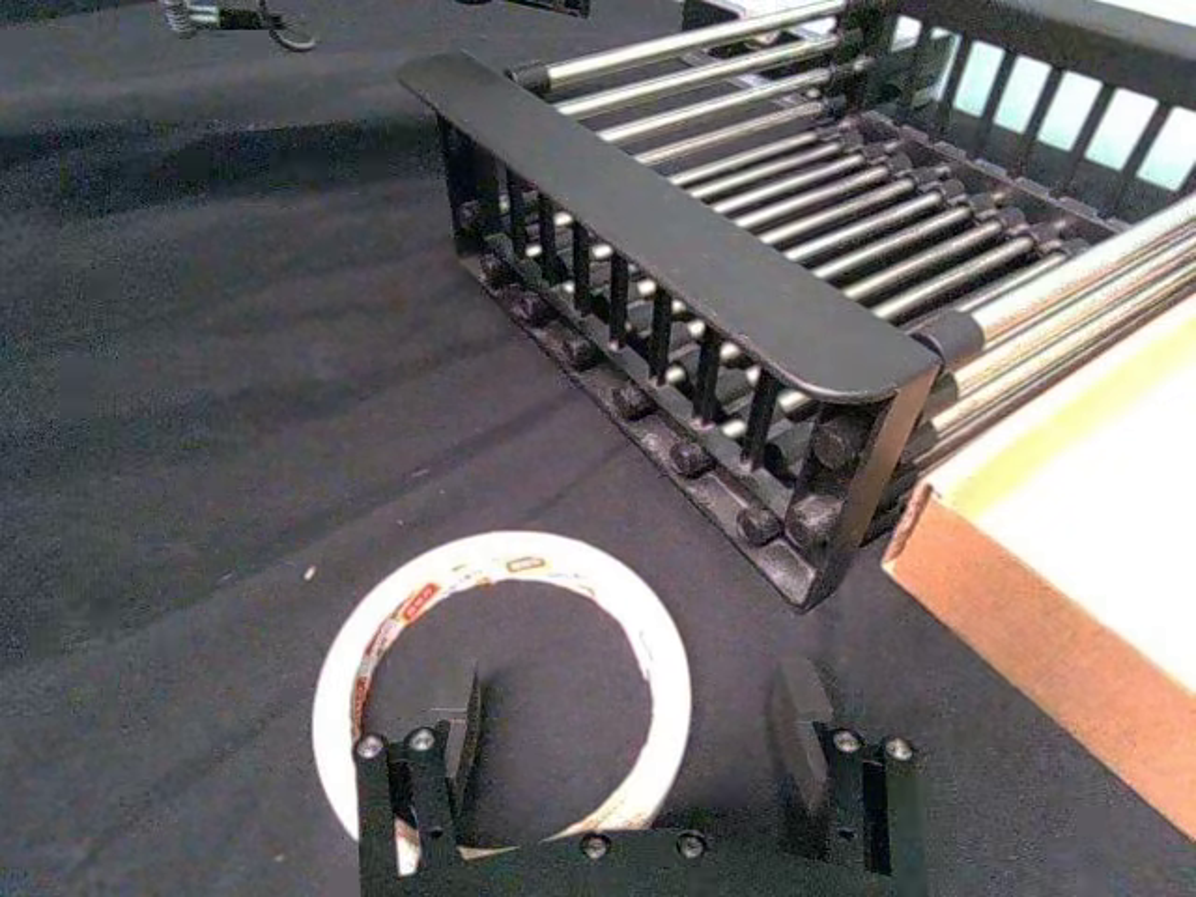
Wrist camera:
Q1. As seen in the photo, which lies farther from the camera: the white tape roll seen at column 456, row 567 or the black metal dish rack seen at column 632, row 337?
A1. The black metal dish rack is farther.

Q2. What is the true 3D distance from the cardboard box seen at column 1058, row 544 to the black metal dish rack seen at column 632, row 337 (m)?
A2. My estimate is 0.151 m.

